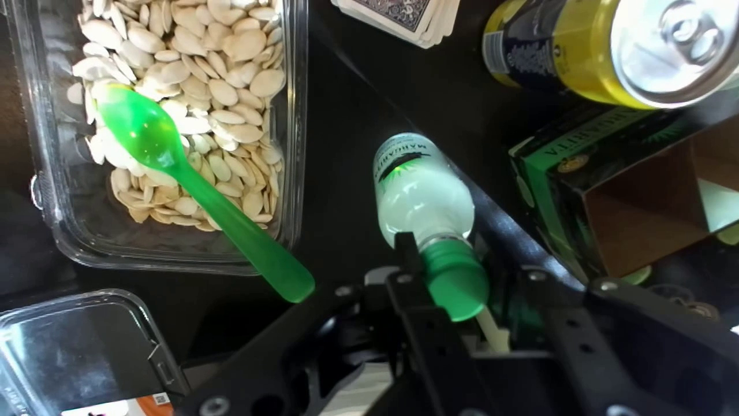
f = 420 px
The range from the camera to the surface at (264, 155) is 25.3 cm.
The range from the camera to the green-capped margarita bottle at (425, 196) is 19.3 cm.
The range from the camera to the green spoon at (230, 226) is 23.7 cm.
The range from the camera to the open-topped margarita carton at (600, 141) is 23.2 cm.
The range from the camera to the surface at (85, 350) is 34.0 cm.
The range from the camera to the surface at (620, 358) is 12.0 cm.
